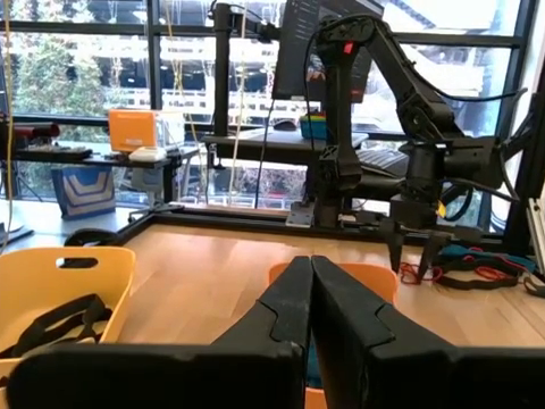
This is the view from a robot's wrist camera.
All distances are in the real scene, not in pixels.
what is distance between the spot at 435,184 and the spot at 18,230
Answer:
11.1 feet
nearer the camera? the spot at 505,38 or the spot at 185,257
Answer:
the spot at 185,257
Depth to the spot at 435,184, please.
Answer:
1.8 feet
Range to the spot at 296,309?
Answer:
0.2 feet
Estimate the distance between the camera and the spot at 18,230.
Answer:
9.8 feet
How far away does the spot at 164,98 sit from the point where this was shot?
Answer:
11.2 feet
